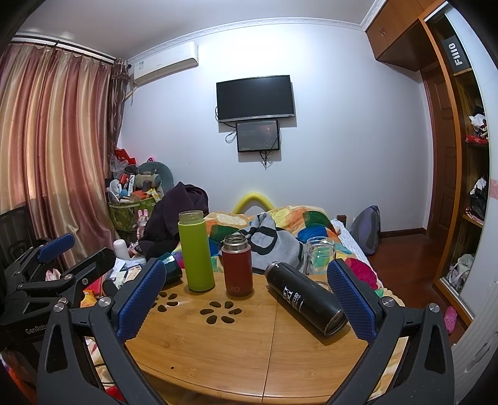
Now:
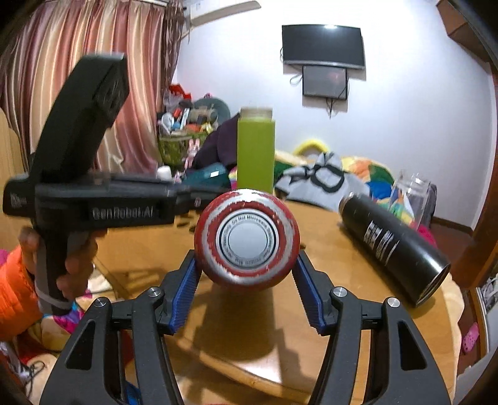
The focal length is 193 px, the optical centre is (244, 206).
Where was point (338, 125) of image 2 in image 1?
[274, 173]
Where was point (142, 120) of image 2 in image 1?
[92, 187]
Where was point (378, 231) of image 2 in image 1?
[290, 292]
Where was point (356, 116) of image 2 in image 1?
[290, 163]
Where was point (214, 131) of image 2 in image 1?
[160, 202]
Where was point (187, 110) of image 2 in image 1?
[132, 175]
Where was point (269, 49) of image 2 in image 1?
[205, 109]
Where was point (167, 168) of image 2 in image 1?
[121, 240]
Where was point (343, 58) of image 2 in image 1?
[274, 109]
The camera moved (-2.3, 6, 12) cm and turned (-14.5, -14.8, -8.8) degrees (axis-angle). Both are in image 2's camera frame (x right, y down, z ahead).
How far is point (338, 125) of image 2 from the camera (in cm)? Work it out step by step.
Same point in image 1: (274, 173)
Lens distortion: too large to triangulate
Depth by eye ≈ 147.7 cm
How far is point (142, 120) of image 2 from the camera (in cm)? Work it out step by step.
Same point in image 1: (92, 187)
Lens distortion: too large to triangulate
Depth by eye ≈ 161.4 cm
